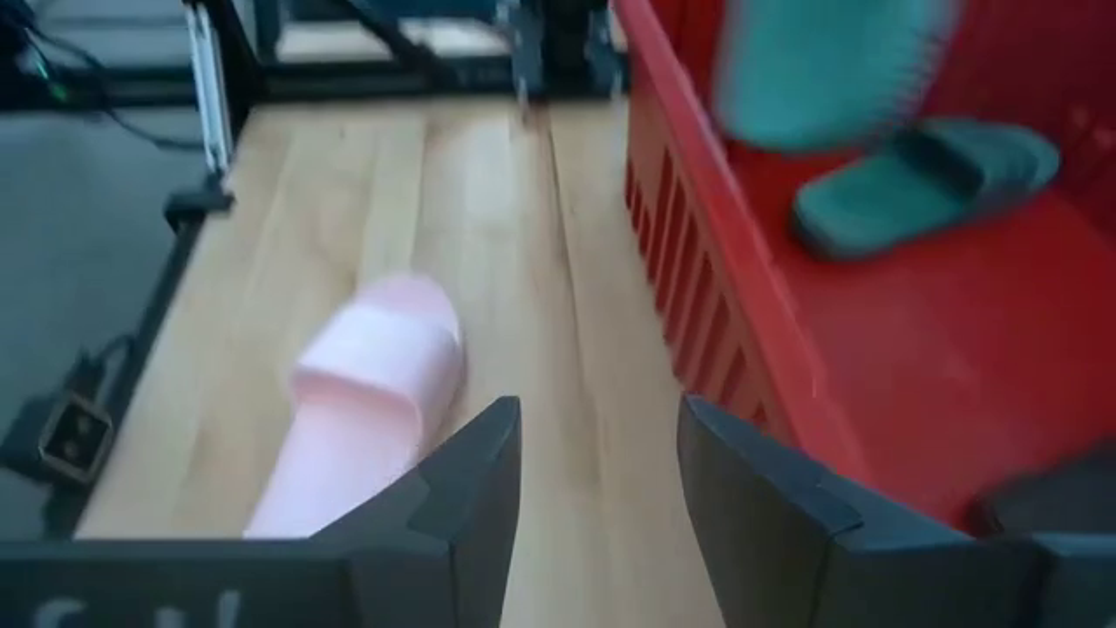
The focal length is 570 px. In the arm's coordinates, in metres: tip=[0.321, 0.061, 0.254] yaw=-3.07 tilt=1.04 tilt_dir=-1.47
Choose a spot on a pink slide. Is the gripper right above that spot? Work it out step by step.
Pink slide: pixel (381, 363)
Where the gripper would land: below the picture
Offset right in the picture: about -0.131 m
Offset up in the picture: about 0.150 m
Picture right, in the arm's axes = (cos(yaw), sin(yaw)) = (cos(-3.07), sin(-3.07)) = (-0.997, -0.072)
Picture up, in the arm's axes = (-sin(yaw), cos(yaw)) = (0.072, -0.997)
Move = offset right * picture right + offset up * picture up = -0.131 * (-0.997, -0.072) + 0.150 * (0.072, -0.997) = (0.141, -0.140) m
Goal = tip + move = (0.321, 0.061) + (0.141, -0.140) = (0.462, -0.079) m
Length of the move = sqrt(0.141^2 + (-0.140)^2) = 0.199 m
Lined up (within 0.02 m)? 0.199 >= 0.02, so no
